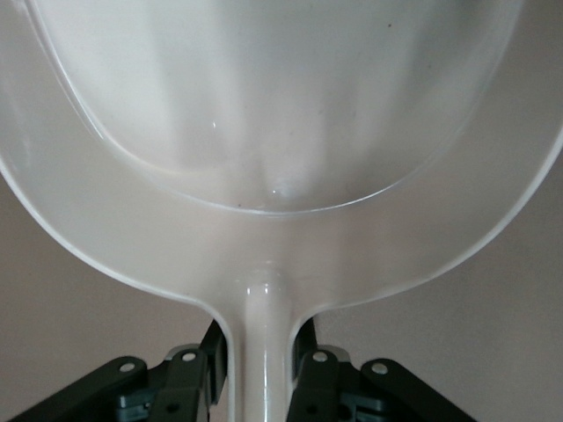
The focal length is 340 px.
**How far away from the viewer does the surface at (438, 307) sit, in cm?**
Somewhere near 20 cm.

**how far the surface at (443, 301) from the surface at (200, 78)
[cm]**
roughly 18 cm

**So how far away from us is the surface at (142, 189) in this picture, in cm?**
18 cm.

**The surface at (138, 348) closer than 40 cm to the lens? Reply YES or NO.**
YES

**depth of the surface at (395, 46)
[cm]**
Approximately 16 cm.

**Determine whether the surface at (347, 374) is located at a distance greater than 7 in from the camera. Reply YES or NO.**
NO

